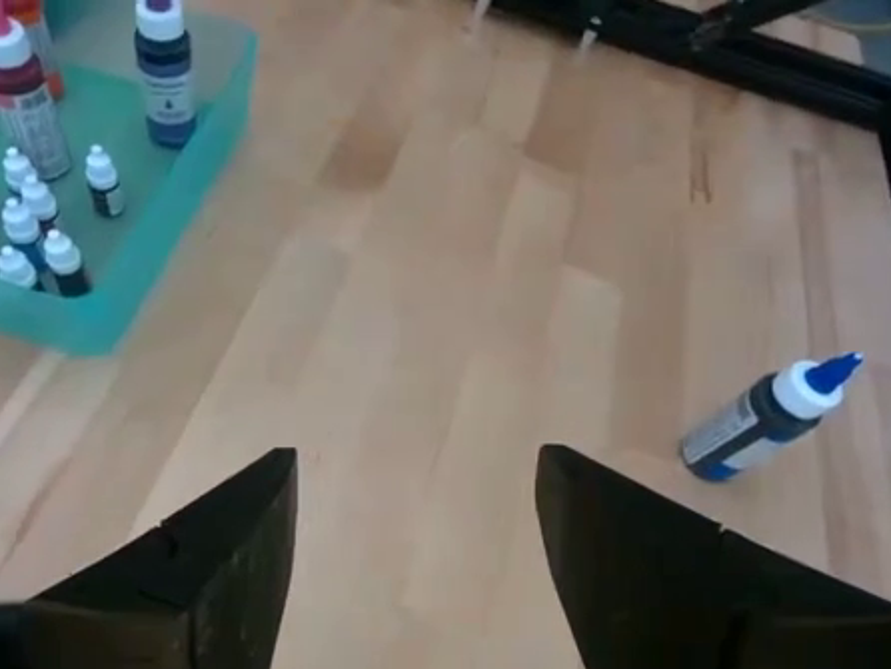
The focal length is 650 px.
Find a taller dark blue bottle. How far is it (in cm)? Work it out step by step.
Position in the image: (164, 72)
Endpoints: (142, 75), (190, 73)
Size in the image = sqrt((190 - 142)**2 + (75 - 73)**2) = 48 px
True size ~ 3.1 cm
Depth = focal length * true size / size in the image = 650 * 3.1 / 48 = 42.0 cm
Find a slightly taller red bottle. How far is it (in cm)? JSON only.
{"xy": [18, 100], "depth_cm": 37.9}
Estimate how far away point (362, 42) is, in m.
0.571
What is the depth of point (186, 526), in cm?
7.5
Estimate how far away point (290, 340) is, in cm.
39.8
